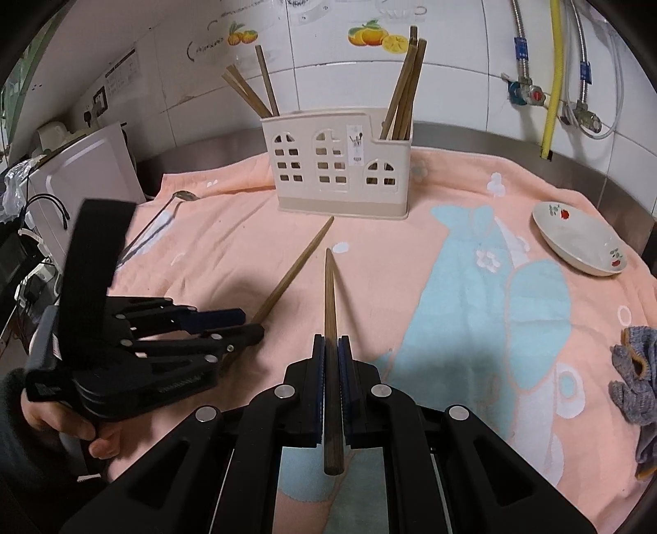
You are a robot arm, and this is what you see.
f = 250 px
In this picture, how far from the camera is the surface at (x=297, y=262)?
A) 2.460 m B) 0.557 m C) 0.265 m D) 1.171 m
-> C) 0.265 m
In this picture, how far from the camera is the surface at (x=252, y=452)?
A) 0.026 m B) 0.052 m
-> B) 0.052 m
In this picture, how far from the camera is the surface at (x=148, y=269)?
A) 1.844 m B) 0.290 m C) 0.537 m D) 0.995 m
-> B) 0.290 m
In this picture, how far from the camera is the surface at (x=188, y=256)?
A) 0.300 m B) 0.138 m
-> A) 0.300 m
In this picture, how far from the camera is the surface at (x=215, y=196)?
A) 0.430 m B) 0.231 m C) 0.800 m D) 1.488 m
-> A) 0.430 m
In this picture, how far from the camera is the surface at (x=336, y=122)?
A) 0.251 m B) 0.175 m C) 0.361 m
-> A) 0.251 m
